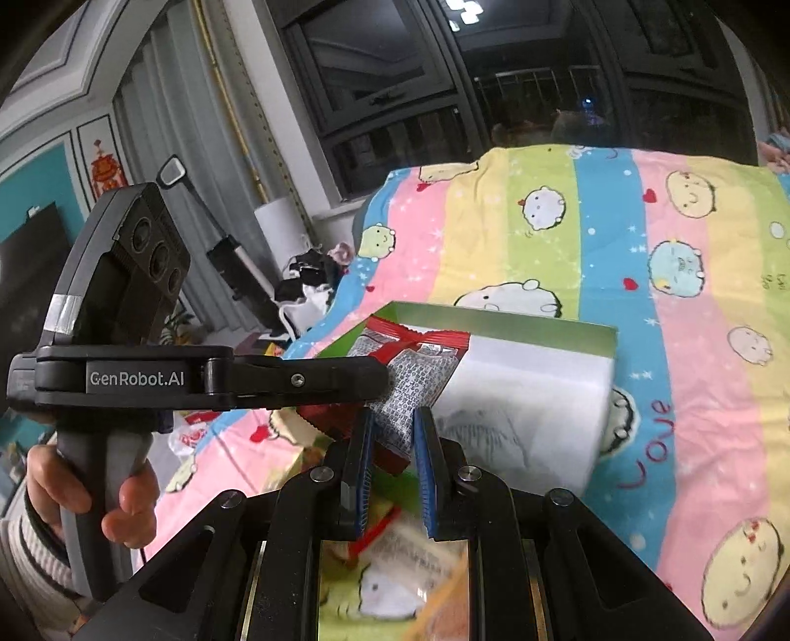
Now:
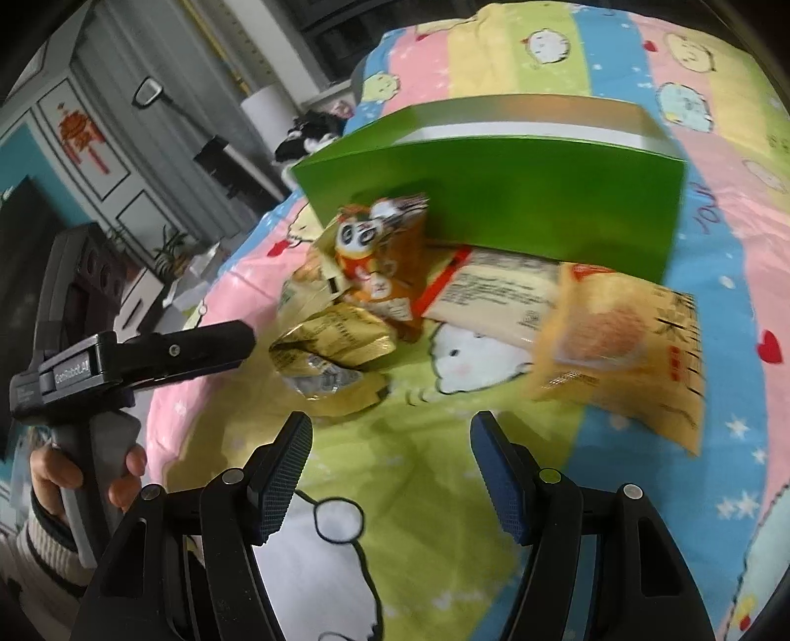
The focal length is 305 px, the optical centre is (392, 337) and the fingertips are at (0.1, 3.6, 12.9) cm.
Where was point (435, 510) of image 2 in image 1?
out of view
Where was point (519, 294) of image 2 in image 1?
[426, 561]
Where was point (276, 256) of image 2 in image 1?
[257, 442]
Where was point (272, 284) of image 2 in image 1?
[253, 471]
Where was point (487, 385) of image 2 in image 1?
[390, 615]
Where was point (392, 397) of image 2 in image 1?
[328, 605]
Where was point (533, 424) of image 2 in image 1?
out of view
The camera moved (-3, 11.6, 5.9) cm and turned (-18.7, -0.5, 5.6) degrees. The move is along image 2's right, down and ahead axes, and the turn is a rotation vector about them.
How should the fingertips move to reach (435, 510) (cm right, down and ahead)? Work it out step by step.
Same point in image 1: out of view, so can't triangulate
Depth ≈ 11.5 cm
Right of the camera ≈ 1.8 cm
Down from the camera ≈ 7.4 cm
Offset = (right, down, depth) - fingertips = (1.8, 7.4, 11.5) - (0.1, 3.6, 12.9) = (1.7, 3.8, -1.4) cm
Would closing now pinch that exact spot? no
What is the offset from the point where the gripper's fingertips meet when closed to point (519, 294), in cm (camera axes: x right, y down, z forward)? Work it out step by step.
Same point in image 1: (426, 561)
Lens distortion: too large to triangulate
Depth ≈ 15.5 cm
Right of the camera ≈ 6.9 cm
Down from the camera ≈ -2.3 cm
Offset = (right, down, depth) - fingertips = (6.9, -2.3, 15.5) - (0.1, 3.6, 12.9) = (6.8, -5.9, 2.6) cm
Would closing now pinch that exact spot? no
